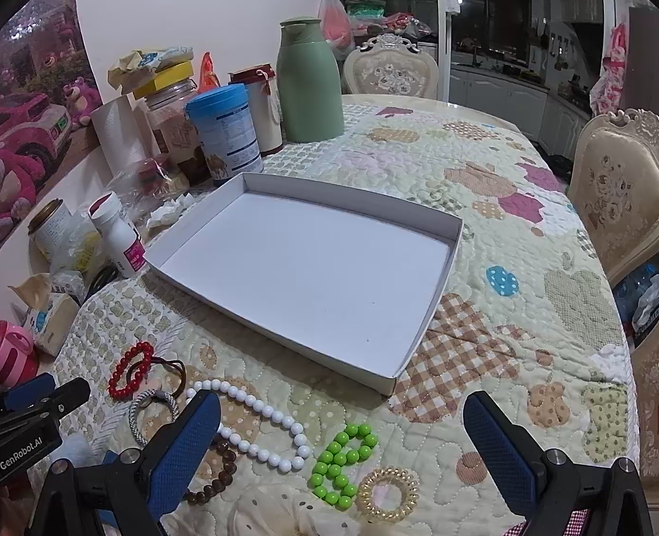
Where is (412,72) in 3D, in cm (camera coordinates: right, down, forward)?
(42.1, -105.5, 126.0)

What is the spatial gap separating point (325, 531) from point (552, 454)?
0.140 m

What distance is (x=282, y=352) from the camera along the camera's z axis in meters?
0.248

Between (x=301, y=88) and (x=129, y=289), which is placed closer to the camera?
(x=129, y=289)

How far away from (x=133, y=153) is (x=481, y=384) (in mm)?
640

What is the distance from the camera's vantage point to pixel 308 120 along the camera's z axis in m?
0.557

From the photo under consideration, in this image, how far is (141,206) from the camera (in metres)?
0.432

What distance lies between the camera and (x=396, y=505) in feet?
0.482

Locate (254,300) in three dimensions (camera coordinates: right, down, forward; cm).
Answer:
(-7.7, 3.2, 29.1)

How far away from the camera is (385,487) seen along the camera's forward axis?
158 millimetres

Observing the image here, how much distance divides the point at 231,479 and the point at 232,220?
1.091 feet

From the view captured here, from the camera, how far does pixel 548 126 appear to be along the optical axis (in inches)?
88.79

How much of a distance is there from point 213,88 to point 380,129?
1.413 ft

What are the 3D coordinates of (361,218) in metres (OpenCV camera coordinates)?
(0.041, -0.064, 0.368)

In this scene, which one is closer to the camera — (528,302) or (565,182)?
(528,302)

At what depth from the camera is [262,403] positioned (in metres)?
0.211

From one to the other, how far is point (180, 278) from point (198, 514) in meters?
0.267

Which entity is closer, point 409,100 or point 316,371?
point 316,371

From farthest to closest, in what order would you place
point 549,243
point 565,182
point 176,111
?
point 565,182 > point 176,111 > point 549,243

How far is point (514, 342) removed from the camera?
226 millimetres

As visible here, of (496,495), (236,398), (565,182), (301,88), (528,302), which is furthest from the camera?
(565,182)

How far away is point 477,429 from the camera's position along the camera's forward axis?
0.087 metres

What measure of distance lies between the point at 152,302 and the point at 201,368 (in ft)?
0.434
